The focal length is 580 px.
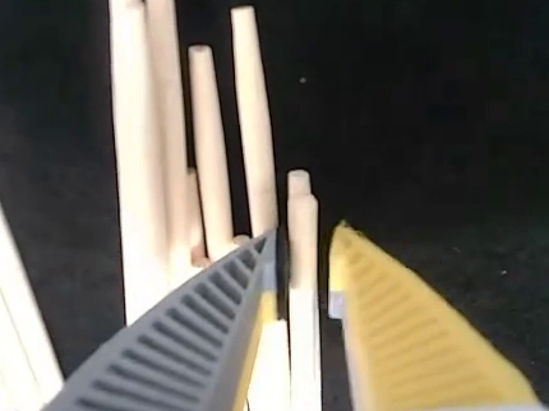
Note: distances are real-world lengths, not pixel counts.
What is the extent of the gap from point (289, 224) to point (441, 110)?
40 mm

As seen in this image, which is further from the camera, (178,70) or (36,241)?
(36,241)

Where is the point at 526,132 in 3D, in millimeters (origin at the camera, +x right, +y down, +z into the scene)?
(51, -15, 113)

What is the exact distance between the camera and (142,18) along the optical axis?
0.343 ft

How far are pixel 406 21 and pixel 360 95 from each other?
0.054 feet

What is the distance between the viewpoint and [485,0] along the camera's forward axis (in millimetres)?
101

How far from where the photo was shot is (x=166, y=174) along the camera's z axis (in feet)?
0.379

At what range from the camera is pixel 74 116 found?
0.120m

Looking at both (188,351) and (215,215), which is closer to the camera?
(188,351)

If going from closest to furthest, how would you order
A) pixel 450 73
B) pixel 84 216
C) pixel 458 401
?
pixel 458 401, pixel 450 73, pixel 84 216

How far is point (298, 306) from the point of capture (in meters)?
0.127

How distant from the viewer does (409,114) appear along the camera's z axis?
0.114 metres

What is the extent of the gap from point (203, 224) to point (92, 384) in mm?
44

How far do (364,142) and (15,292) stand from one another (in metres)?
0.086

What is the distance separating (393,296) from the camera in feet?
0.347

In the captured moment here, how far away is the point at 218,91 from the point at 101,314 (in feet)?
0.211

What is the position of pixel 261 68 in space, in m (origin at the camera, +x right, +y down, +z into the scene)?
(-0.003, -0.027, 0.112)

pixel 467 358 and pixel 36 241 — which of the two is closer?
pixel 467 358

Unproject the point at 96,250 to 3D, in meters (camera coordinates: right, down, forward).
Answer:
(-0.040, 0.010, 0.136)

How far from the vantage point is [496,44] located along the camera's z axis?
0.105m

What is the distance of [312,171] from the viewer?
0.122 metres

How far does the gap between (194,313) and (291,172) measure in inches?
1.42

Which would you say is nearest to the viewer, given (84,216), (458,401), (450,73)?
(458,401)
